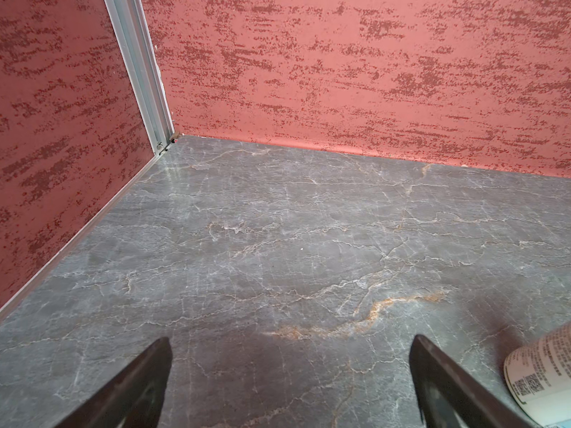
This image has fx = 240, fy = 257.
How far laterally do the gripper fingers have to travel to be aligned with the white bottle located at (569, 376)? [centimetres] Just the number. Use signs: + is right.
+16.2

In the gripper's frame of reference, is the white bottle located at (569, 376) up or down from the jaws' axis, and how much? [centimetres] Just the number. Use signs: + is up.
-5.4

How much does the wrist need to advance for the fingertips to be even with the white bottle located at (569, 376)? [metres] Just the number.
0.021

